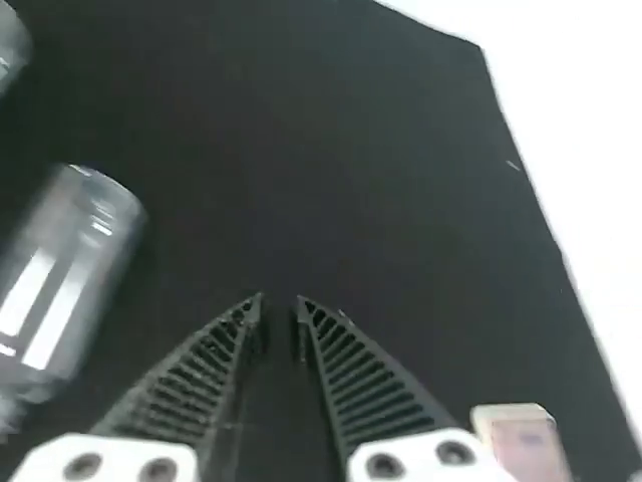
<question>Tell which is farther away: the spot at pixel 553,369 or the spot at pixel 75,384. Tell me briefly.</question>
<answer>The spot at pixel 553,369.</answer>
<question>Which is closer: the spot at pixel 433,165, the spot at pixel 121,239? Tell me briefly.</question>
<answer>The spot at pixel 121,239 sits closer.</answer>
<question>Is the distance from the camera to the spot at pixel 152,193 smaller than the distance from the camera to the spot at pixel 637,217?</question>
<answer>Yes.</answer>
<question>What distance separates the spot at pixel 529,159 from the camera? Report lengths in inches. Tell me briefly.</question>
<answer>That's 18.3 inches.</answer>
<question>I'm wondering how far the spot at pixel 637,217 is from the spot at pixel 75,384. Report lengths in inches. Tell me briefly.</question>
<answer>Roughly 20.1 inches.</answer>
<question>If you stretched a string from the spot at pixel 433,165 straight to the spot at pixel 529,159, how long would it be? Report lengths in inches. Tell me briefly.</question>
<answer>Straight line: 5.6 inches.</answer>
